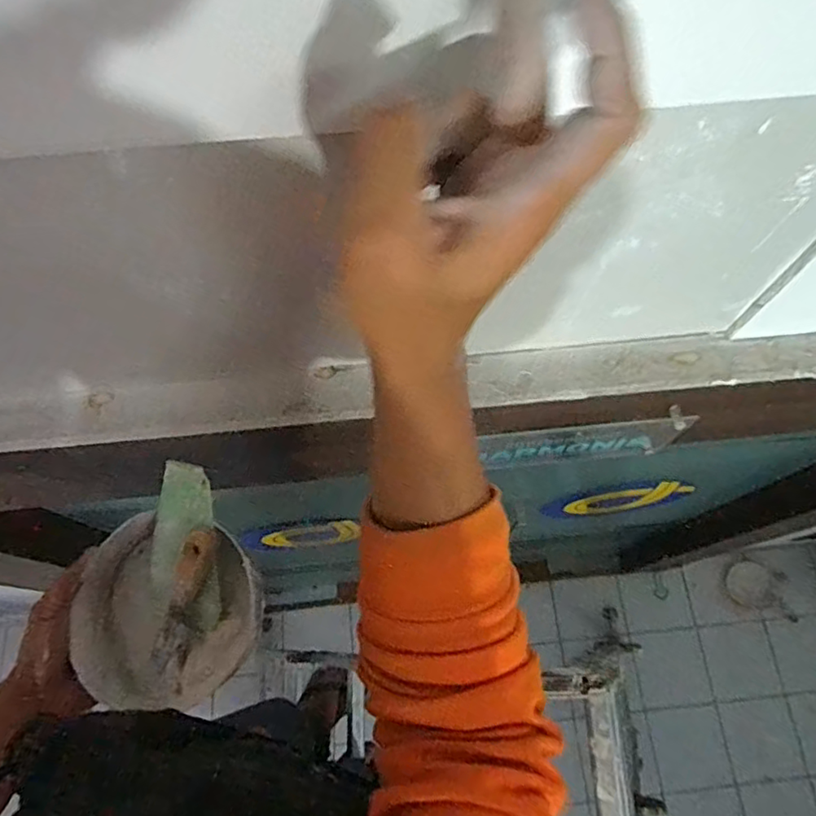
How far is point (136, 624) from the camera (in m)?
0.513
